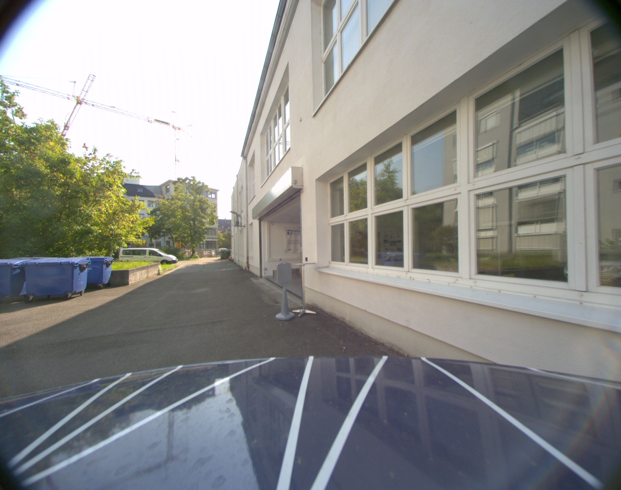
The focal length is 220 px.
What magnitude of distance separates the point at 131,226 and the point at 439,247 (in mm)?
16783

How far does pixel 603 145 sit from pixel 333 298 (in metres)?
3.69

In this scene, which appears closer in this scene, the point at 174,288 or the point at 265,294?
the point at 265,294

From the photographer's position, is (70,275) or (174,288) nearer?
(70,275)

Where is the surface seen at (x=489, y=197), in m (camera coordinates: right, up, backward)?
(1.72, 0.49, -2.12)

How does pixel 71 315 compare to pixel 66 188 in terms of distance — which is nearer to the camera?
pixel 71 315

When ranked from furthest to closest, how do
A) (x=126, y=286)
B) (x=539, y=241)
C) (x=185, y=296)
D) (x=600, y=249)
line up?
(x=126, y=286)
(x=185, y=296)
(x=539, y=241)
(x=600, y=249)

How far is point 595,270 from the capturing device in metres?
1.55

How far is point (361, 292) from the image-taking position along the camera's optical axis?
3.33 m

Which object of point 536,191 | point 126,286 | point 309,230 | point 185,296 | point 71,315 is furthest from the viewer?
point 126,286

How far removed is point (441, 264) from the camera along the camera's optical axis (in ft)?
23.7

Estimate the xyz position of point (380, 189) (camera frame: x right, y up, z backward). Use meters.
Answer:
(1.57, 1.32, -4.98)

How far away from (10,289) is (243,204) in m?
13.3

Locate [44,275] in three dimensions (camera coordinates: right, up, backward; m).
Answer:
(-8.30, -0.88, -6.78)

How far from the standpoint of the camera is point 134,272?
34.7ft

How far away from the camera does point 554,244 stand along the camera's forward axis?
642 cm

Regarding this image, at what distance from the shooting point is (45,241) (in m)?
11.0

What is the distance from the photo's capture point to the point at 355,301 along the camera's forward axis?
12.0ft

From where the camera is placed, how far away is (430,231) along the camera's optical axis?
7009 mm

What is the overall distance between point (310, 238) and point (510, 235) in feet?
22.9

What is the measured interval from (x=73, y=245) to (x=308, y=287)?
51.8 ft

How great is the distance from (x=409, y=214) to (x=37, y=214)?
49.7 feet

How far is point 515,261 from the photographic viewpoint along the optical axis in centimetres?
723
